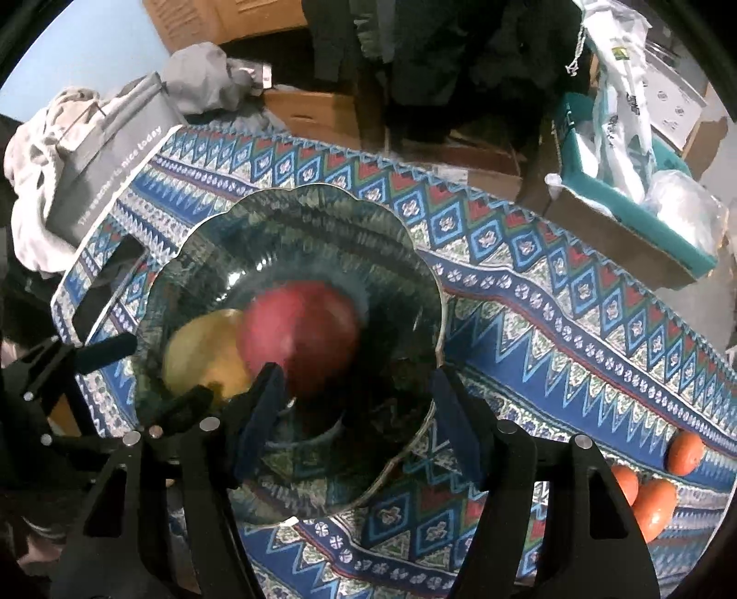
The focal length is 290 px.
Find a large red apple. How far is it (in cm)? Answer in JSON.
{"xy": [300, 325], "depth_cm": 15.9}
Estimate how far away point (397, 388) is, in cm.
18.2
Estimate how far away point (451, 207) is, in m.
0.225
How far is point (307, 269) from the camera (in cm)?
23.8
